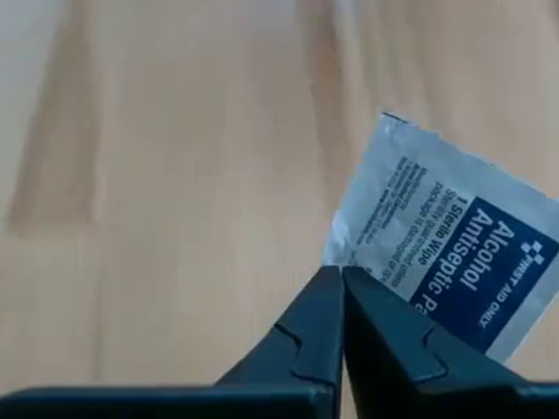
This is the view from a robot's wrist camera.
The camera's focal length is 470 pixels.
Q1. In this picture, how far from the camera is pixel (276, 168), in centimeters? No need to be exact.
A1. approx. 17cm

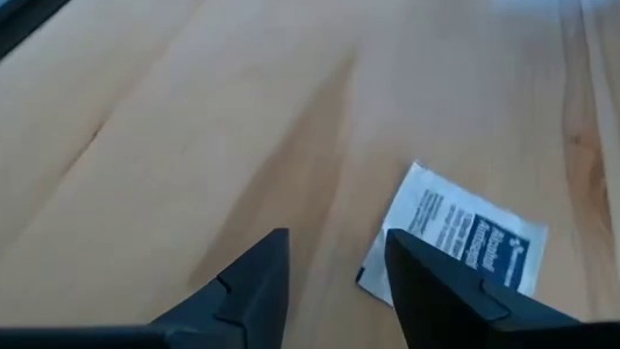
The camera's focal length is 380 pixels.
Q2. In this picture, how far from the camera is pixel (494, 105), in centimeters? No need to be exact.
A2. approx. 14cm

